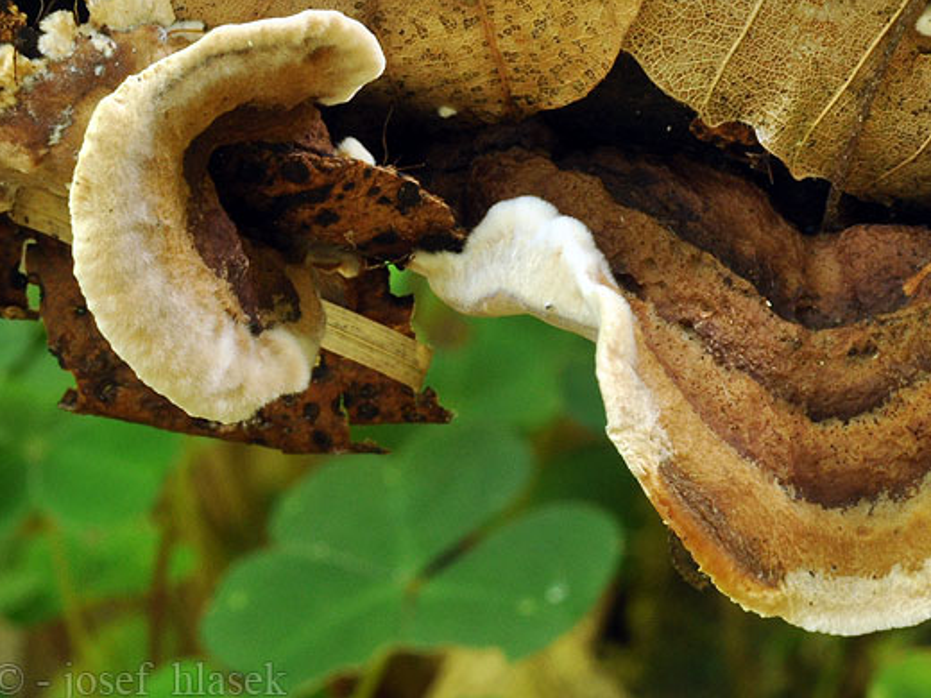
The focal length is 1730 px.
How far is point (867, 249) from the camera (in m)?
0.122
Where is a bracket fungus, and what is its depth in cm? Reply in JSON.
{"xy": [849, 376], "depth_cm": 11.7}
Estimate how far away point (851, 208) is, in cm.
12.9
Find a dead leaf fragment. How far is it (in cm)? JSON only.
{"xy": [847, 47], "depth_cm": 12.2}
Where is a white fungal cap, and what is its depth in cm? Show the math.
Pixel: (156, 201)
Edge pixels: (163, 394), (242, 25)
Size in pixels = sqrt((242 - 163)**2 + (394 - 25)**2) = 377 px
Actual size ~ 2.4 cm
Depth = focal length * actual size / size in pixels = 1730 * 2.4 / 377 = 11.0 cm
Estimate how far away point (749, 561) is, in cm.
11.0
